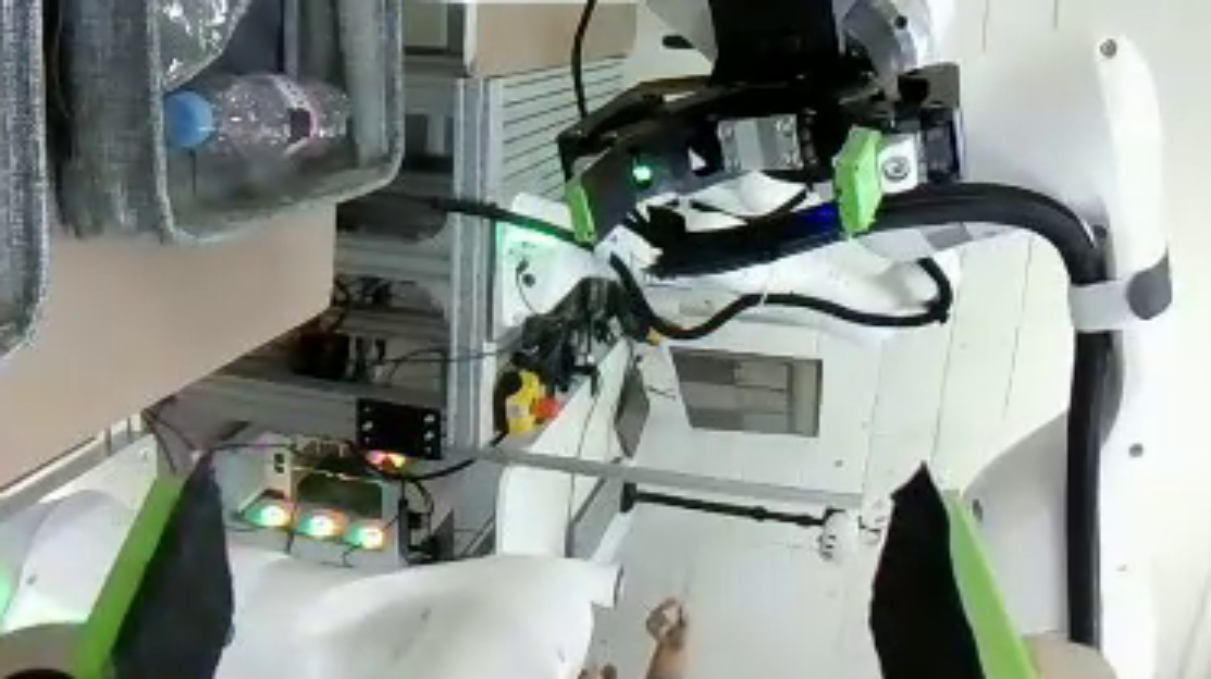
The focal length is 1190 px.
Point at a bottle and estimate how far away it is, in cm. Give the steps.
Pixel: (233, 115)
Edge pixels: (256, 76), (256, 158)
Size in pixels = 158 - 76 = 82 px
Physical size ≈ 5.0 cm
Distance from the camera = focal length × physical size / size in pixels = 1190 × 5.0 / 82 = 72.6 cm
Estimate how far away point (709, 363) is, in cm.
274.7
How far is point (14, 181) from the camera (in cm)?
47.8
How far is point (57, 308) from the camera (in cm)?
61.6
